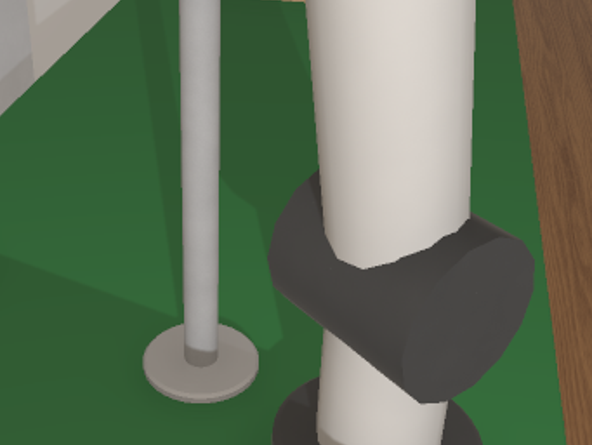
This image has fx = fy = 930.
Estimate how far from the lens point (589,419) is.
1590 mm
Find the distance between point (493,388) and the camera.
626 mm
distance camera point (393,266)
427 mm
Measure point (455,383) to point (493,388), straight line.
174 mm
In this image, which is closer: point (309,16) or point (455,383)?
point (309,16)
